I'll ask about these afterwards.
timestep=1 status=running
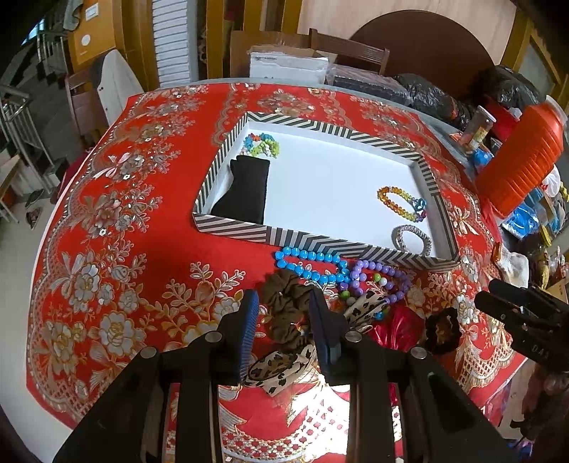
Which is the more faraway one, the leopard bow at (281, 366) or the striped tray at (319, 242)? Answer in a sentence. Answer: Of the leopard bow at (281, 366) and the striped tray at (319, 242), the one with the larger depth is the striped tray.
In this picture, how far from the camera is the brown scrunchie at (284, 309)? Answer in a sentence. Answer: The brown scrunchie at (284, 309) appears at a camera distance of 189 mm.
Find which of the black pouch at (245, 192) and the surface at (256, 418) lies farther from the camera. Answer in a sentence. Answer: Of the black pouch at (245, 192) and the surface at (256, 418), the one with the larger depth is the black pouch at (245, 192).
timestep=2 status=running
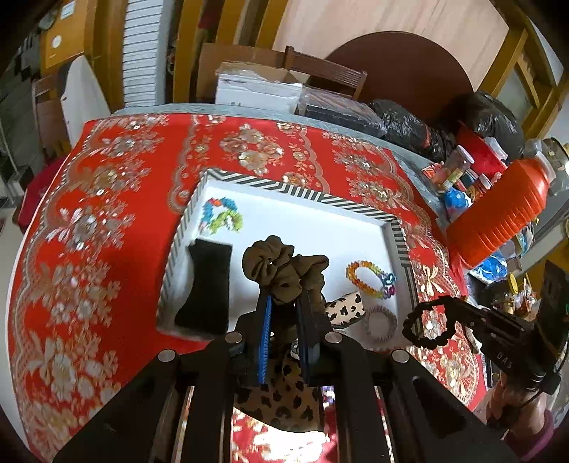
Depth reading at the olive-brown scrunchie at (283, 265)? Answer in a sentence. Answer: The olive-brown scrunchie at (283, 265) is at a depth of 124 mm.
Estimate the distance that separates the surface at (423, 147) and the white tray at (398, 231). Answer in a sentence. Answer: Measured point to point, the surface at (423, 147) and the white tray at (398, 231) are 767 mm apart.
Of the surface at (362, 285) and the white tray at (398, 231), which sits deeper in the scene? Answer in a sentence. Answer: Between the surface at (362, 285) and the white tray at (398, 231), the greater distance from the camera belongs to the white tray at (398, 231).
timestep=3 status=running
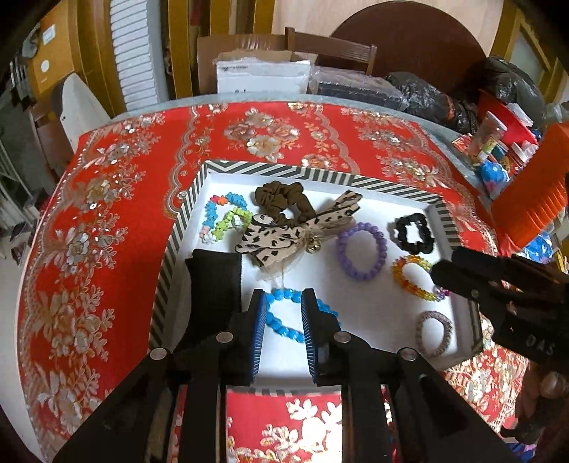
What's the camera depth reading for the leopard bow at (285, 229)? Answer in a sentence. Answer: Looking through the camera, the leopard bow at (285, 229) is about 197 mm away.
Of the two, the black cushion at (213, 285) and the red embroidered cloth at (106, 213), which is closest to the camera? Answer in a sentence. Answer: In this photo, of the black cushion at (213, 285) and the red embroidered cloth at (106, 213), the one closer to the camera is the black cushion.
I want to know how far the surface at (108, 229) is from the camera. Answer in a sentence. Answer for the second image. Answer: The estimated depth of the surface at (108, 229) from the camera is 238 mm.
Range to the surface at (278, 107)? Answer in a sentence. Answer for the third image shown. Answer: Measured from the camera, the surface at (278, 107) is 402 mm away.
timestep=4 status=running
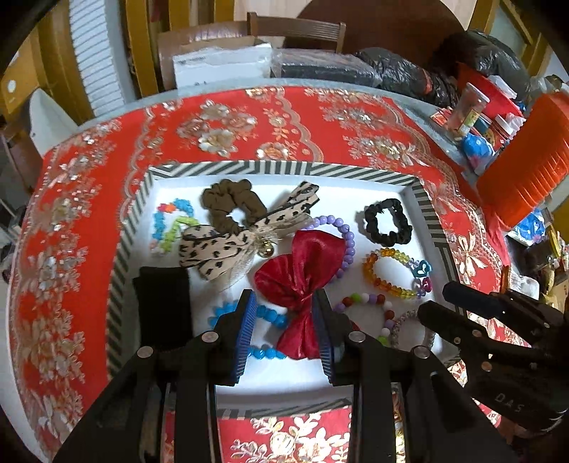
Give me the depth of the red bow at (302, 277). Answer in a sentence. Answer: Along the camera's viewing axis, the red bow at (302, 277) is 180 mm out.
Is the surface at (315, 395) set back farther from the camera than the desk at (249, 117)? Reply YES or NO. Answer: NO
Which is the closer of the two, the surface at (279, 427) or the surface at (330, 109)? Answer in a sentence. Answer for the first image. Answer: Depth-wise, of the surface at (279, 427) and the surface at (330, 109), the nearer is the surface at (279, 427).
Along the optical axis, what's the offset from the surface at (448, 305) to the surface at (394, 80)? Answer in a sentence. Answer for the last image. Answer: Measured from the camera, the surface at (394, 80) sits behind the surface at (448, 305) by 376 mm.
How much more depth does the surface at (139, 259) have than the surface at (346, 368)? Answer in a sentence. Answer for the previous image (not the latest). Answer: The front-to-back separation from the surface at (346, 368) back to the surface at (139, 259) is 138 mm.
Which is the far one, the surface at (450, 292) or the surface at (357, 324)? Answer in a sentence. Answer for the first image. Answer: Of the surface at (450, 292) and the surface at (357, 324), the camera is farther from the surface at (450, 292).
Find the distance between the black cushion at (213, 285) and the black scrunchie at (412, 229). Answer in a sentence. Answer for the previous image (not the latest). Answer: The distance from the black cushion at (213, 285) to the black scrunchie at (412, 229) is 257 mm.
